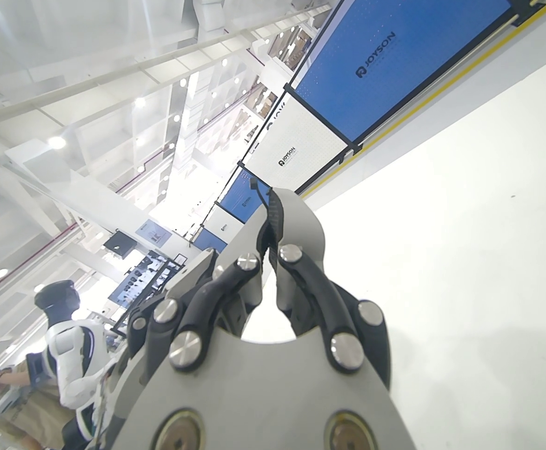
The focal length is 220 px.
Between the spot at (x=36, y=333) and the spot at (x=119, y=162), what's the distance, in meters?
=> About 5.7 m.
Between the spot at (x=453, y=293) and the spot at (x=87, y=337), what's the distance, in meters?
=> About 1.7 m.
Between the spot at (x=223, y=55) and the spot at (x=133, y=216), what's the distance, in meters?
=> About 6.4 m.
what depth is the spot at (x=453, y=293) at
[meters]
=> About 0.2 m.
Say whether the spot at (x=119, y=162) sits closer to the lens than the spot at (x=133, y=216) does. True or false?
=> False.
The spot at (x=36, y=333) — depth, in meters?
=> About 6.5 m.
